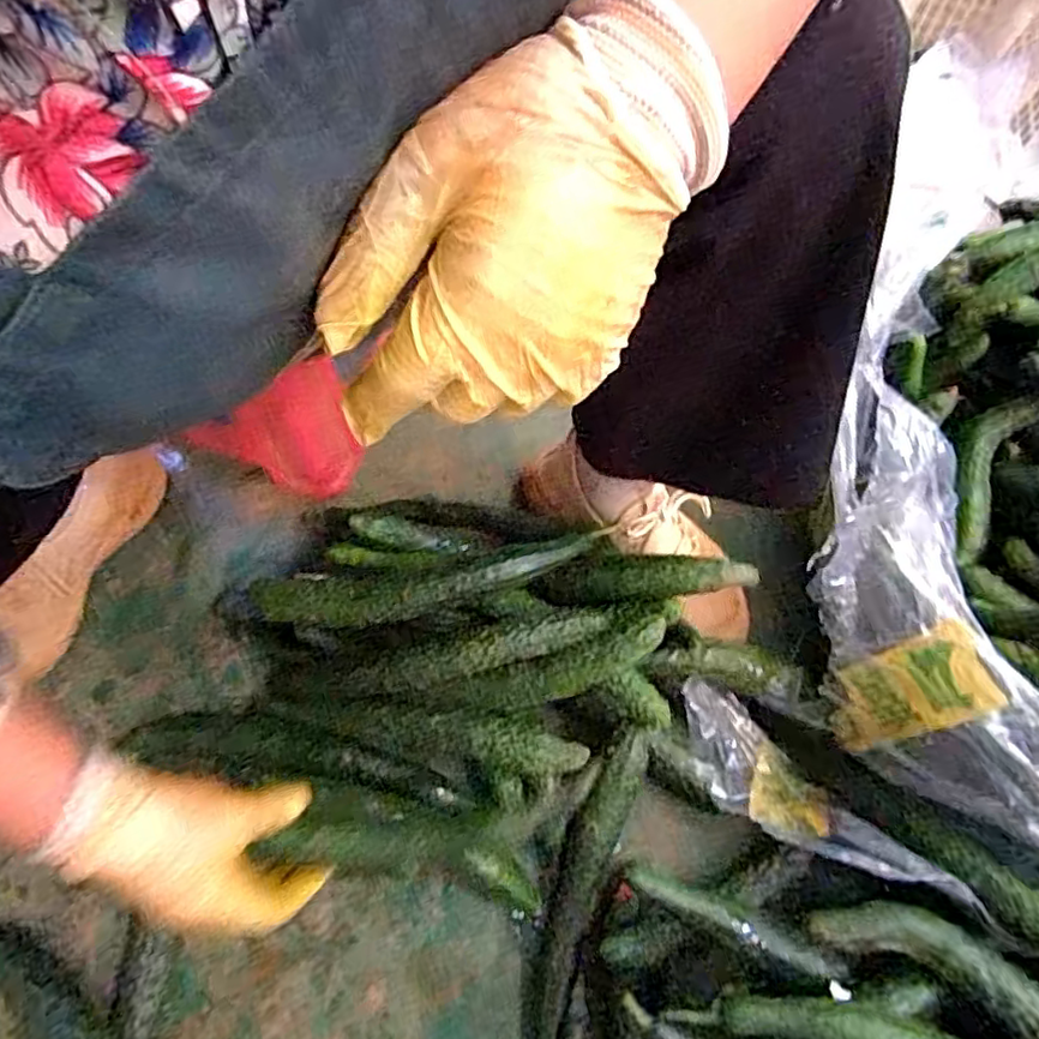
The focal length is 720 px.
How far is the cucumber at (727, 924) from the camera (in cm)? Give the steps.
Opposite edges: (632, 866), (843, 977)
Actual size ≈ 15.6 cm
Size in pixels = √((843 − 632)² + (977 − 866)²) = 238 px
Depth = focal length × actual size ÷ size in pixels = 720 × 15.6 ÷ 238 = 47.2 cm
